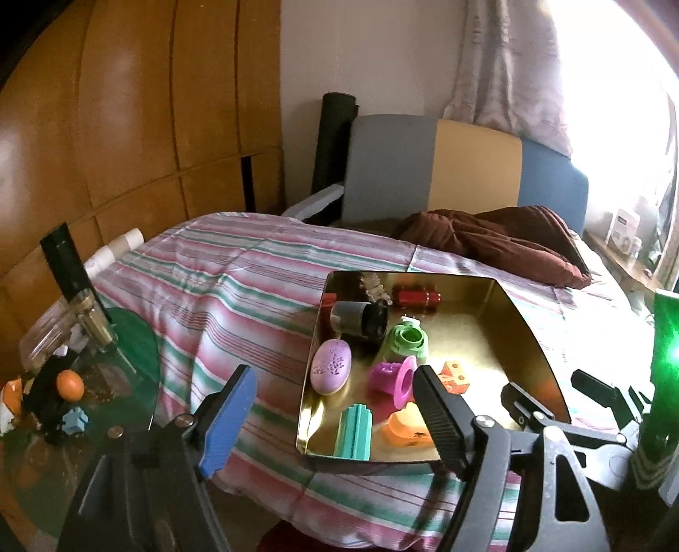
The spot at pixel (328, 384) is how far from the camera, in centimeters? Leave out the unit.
24.9
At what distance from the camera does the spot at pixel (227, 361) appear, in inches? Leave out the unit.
12.3
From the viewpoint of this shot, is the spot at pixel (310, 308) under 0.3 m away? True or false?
false
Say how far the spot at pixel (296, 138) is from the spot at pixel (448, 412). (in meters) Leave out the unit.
1.597
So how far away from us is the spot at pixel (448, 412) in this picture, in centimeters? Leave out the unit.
8.0
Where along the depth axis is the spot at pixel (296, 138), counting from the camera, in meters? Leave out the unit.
1.323
